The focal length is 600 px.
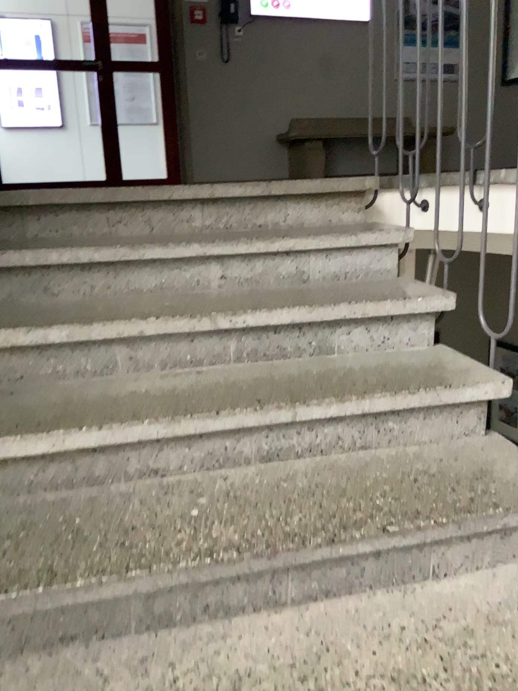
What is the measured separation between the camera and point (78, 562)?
111 cm

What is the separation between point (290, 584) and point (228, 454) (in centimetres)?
33

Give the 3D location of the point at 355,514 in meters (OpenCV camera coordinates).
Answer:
(0.20, 0.35, 1.25)

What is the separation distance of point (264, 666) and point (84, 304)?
3.65 ft

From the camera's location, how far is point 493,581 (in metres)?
1.27

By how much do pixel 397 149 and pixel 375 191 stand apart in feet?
0.58

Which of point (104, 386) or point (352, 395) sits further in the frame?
point (104, 386)

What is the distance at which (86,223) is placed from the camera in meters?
2.03

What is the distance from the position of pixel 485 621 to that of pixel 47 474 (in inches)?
37.5

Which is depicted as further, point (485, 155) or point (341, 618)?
point (485, 155)

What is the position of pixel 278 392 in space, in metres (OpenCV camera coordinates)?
(0.05, 0.12, 1.50)

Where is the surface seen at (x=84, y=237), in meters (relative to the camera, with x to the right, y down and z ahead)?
(-0.57, -0.35, 1.96)

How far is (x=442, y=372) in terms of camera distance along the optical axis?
1571mm

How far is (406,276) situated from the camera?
195cm

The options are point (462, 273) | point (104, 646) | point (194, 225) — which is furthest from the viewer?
point (194, 225)

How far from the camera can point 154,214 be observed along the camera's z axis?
2124 mm

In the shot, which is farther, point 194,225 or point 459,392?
point 194,225

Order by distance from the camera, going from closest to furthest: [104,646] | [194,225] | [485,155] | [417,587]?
[104,646] < [417,587] < [485,155] < [194,225]

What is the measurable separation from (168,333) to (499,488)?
88 centimetres

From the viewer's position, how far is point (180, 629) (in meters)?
1.16

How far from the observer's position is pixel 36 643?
43.9 inches

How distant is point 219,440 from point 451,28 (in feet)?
4.83

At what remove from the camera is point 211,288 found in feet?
6.04
